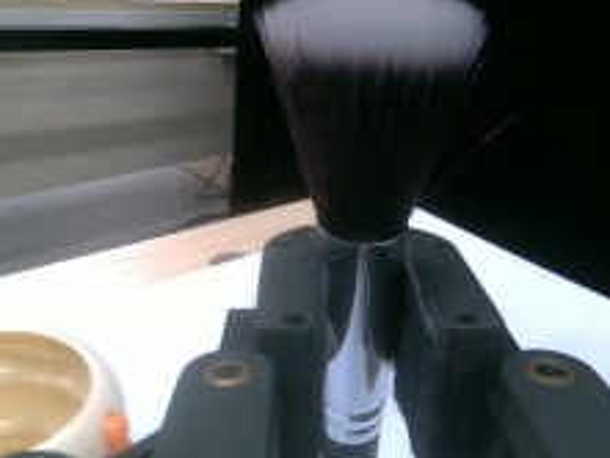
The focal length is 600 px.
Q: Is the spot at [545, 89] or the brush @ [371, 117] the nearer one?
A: brush @ [371, 117]
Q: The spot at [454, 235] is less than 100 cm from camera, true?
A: yes
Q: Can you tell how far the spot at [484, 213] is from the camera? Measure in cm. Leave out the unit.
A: 133.3
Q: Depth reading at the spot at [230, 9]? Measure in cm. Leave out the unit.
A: 175.3
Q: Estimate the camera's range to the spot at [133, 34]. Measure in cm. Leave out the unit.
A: 119.4
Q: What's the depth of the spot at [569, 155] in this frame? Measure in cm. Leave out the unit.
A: 116.2
